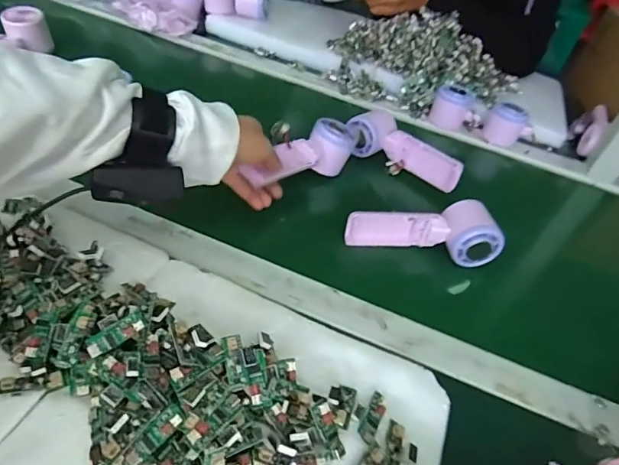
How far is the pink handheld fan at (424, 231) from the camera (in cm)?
49.3
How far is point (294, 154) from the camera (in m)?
0.494
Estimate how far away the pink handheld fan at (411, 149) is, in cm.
59.3
